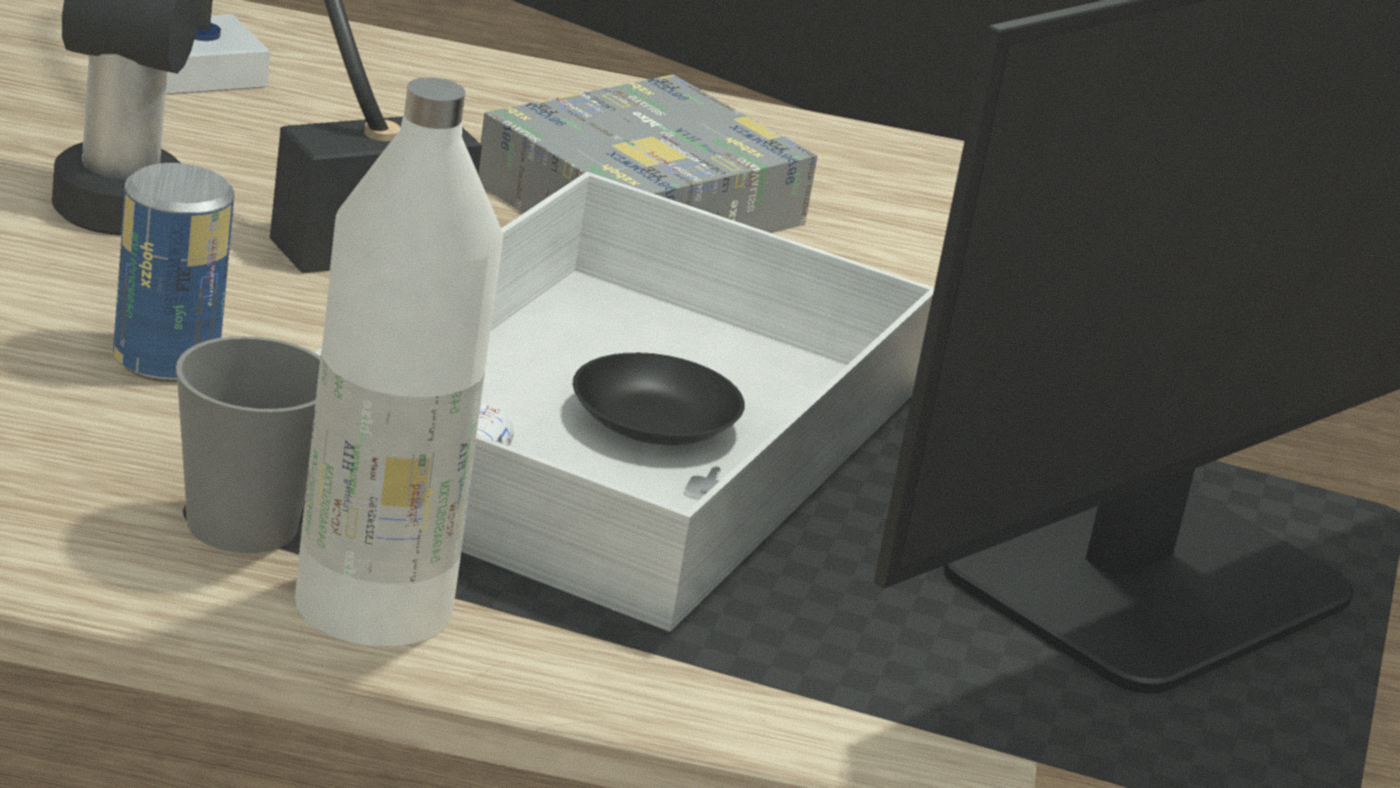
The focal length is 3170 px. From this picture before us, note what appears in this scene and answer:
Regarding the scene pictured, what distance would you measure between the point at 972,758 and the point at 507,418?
0.377 meters

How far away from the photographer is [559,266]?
215.0 centimetres

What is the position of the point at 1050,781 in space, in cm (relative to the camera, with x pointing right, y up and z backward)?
(38.0, -42.0, -343.5)

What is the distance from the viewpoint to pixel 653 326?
6.955 feet

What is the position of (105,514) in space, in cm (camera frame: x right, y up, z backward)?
(-33.9, -6.9, -180.7)

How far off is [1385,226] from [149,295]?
2.465 feet

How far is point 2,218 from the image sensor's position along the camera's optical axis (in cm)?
212.4

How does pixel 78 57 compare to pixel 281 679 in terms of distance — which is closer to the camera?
pixel 281 679

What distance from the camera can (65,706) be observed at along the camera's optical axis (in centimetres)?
328.0

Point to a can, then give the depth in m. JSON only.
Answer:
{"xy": [171, 266], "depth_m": 1.916}

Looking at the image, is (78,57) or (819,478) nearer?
(819,478)

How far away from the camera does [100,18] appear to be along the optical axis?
2.066 metres

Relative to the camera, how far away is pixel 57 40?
7.901 feet

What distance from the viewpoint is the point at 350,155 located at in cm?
209.2

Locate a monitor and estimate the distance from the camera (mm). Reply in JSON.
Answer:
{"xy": [1151, 319], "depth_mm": 1776}

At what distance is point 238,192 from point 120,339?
286 millimetres

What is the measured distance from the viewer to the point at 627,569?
178.3cm

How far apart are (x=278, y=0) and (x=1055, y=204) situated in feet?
11.849
